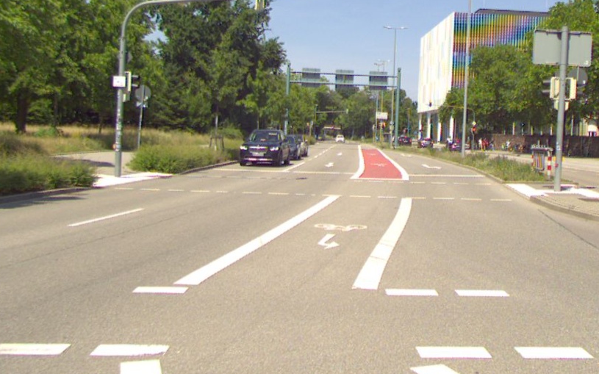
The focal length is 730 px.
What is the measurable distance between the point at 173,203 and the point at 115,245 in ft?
19.1

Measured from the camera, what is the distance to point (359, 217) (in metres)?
13.4

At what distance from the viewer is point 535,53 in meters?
20.4

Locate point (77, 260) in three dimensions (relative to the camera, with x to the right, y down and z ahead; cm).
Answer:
(-253, 80, 857)

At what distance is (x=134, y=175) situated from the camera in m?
23.6

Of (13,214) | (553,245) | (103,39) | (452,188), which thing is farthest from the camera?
(103,39)

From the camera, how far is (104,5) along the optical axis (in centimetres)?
3674

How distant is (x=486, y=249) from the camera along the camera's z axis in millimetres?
9764

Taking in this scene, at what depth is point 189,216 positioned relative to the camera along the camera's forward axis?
13.2 metres

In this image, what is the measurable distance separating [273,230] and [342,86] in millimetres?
59284

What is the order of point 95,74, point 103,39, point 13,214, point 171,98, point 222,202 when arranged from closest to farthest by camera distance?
point 13,214
point 222,202
point 95,74
point 103,39
point 171,98

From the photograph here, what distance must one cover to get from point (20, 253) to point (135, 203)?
6.46 m

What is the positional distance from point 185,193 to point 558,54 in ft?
36.5

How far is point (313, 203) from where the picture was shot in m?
16.1

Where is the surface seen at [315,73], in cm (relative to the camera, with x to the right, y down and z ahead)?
(162, -1046, 6966)

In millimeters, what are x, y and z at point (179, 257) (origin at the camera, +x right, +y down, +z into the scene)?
(-1419, 804, 8864)

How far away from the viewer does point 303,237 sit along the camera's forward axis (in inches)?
422

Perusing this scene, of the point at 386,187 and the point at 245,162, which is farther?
the point at 245,162

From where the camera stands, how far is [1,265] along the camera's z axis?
8.31 metres

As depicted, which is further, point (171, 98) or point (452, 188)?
point (171, 98)

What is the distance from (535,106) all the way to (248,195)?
67.0 meters

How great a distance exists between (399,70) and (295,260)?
6247cm

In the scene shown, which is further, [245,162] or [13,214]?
[245,162]
